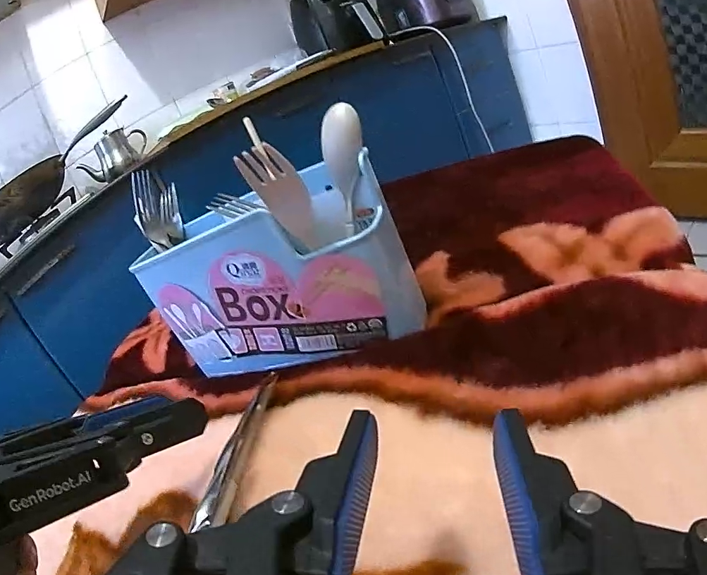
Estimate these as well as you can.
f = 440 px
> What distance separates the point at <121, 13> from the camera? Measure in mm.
1024
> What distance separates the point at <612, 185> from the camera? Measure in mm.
306
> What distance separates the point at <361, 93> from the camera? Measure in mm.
1018
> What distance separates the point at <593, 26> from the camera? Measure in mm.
970
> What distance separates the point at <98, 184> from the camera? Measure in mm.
1096
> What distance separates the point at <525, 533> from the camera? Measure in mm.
70
